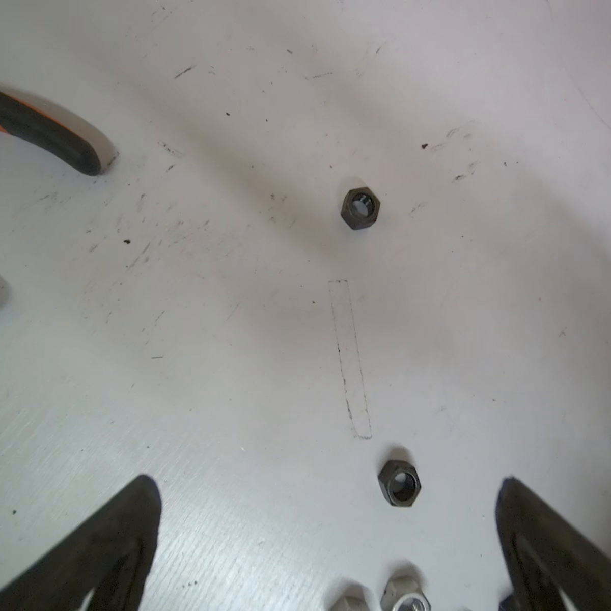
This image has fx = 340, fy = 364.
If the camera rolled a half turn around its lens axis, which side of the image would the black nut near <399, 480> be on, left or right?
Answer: left
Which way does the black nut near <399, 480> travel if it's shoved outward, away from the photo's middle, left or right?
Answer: right
